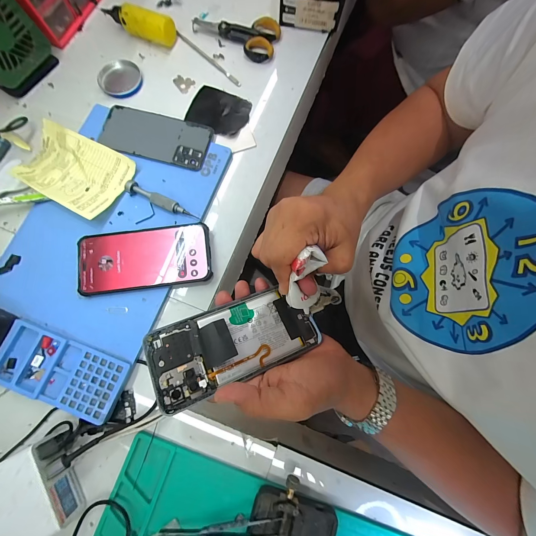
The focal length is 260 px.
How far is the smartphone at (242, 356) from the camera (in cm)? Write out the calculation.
Edges: (153, 390), (311, 317)
Actual span parallel to the image plane ≈ 16.8 cm
Span in pixels = √((311 - 153)² + (390 - 317)²) = 174 px
Depth = focal length · actual span / span in pixels = 260 · 16.8 / 174 = 25.1 cm
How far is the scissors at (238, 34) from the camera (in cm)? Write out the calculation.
Edges: (194, 31), (281, 31)
Actual span parallel to the image plane ≈ 14.0 cm
Span in pixels = 281 - 194 = 87 px
Depth = focal length · actual span / span in pixels = 260 · 14.0 / 87 = 41.8 cm
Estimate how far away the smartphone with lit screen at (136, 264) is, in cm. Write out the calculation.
Edges: (77, 267), (210, 251)
Actual span parallel to the image plane ≈ 17.3 cm
Span in pixels = √((210 - 77)² + (267 - 251)²) = 134 px
Depth = focal length · actual span / span in pixels = 260 · 17.3 / 134 = 33.6 cm
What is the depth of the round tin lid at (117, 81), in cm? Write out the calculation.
Edges: (96, 78), (143, 78)
Actual span parallel to the image plane ≈ 7.2 cm
Span in pixels = 143 - 96 = 47 px
Depth = focal length · actual span / span in pixels = 260 · 7.2 / 47 = 39.8 cm
